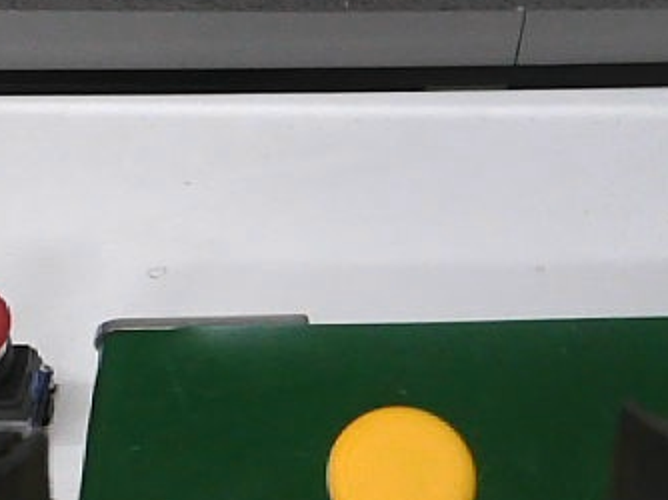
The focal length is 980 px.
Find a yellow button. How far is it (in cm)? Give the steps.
Position in the image: (399, 471)
Endpoints: (327, 478), (475, 478)
Size in the image = 475 - 327 = 148 px
True size ≈ 4.1 cm
Distance from the camera = focal length * true size / size in the image = 980 * 4.1 / 148 = 27.1 cm
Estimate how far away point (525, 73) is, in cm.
52.8
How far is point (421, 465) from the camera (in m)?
0.276
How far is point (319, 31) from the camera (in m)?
0.499
